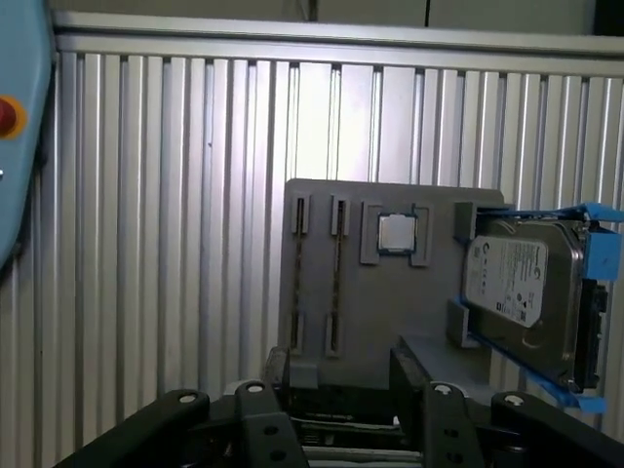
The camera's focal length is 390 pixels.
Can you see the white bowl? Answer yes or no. No
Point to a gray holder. (391, 292)
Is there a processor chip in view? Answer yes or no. Yes
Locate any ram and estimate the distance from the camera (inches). (336, 272), 14.1 in
